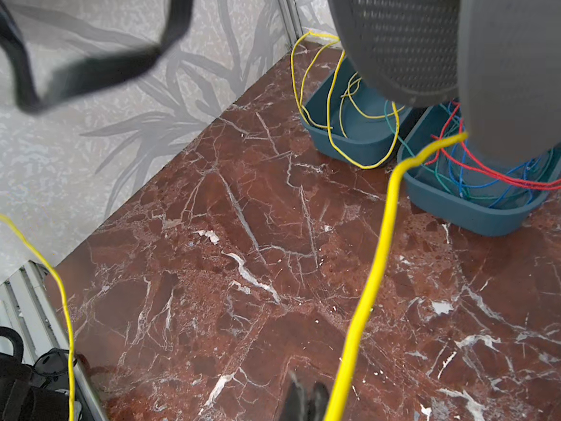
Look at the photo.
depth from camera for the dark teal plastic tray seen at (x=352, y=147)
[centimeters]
45.4 cm.
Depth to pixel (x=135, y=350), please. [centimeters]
45.3 cm.
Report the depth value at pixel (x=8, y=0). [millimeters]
485 mm.
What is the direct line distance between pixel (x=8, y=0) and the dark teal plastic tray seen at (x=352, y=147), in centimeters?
51.9 cm.
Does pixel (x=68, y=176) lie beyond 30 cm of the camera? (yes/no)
Yes.
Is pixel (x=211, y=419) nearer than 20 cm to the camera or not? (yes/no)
No.
